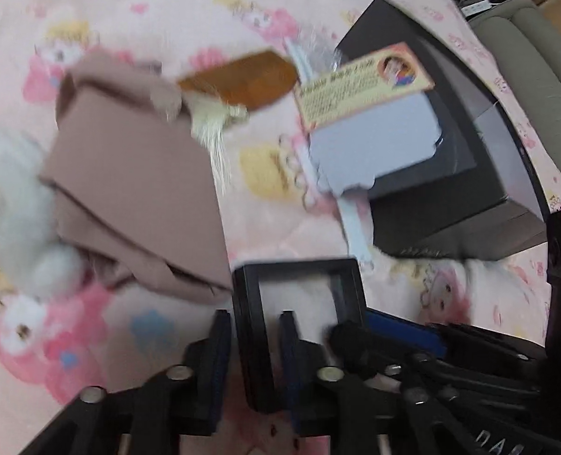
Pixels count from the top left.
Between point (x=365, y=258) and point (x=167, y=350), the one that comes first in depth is point (x=167, y=350).
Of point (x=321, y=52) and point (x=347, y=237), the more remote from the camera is point (x=321, y=52).
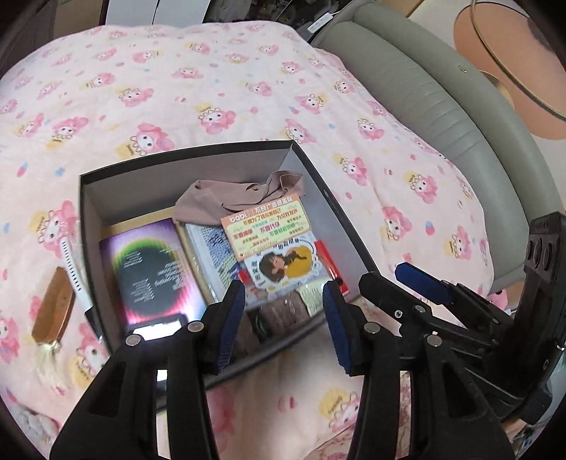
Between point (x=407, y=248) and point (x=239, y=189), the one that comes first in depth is point (x=239, y=189).
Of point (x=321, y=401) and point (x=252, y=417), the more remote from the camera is point (x=321, y=401).
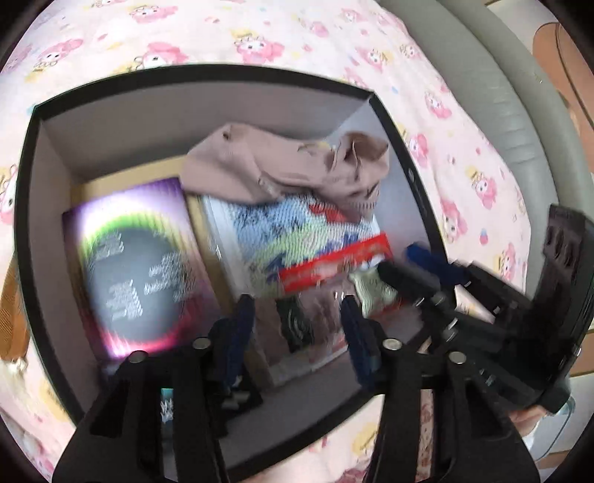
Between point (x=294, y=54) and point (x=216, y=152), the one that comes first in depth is point (x=216, y=152).
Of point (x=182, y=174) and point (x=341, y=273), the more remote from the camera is point (x=341, y=273).
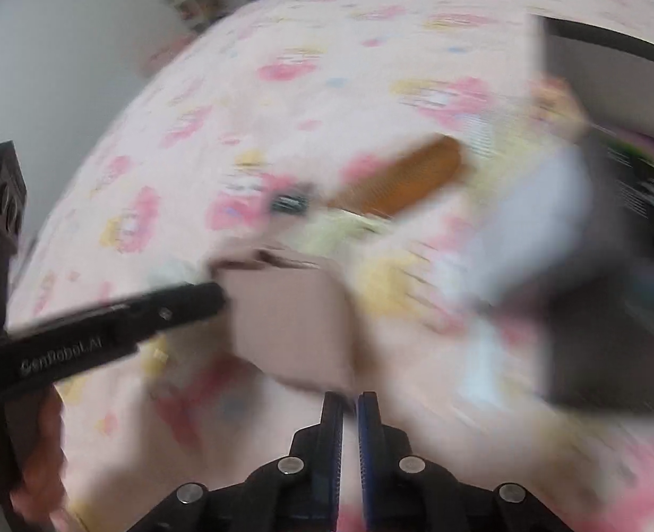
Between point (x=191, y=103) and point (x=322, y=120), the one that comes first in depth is point (x=322, y=120).
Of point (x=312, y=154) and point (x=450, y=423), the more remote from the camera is point (x=312, y=154).
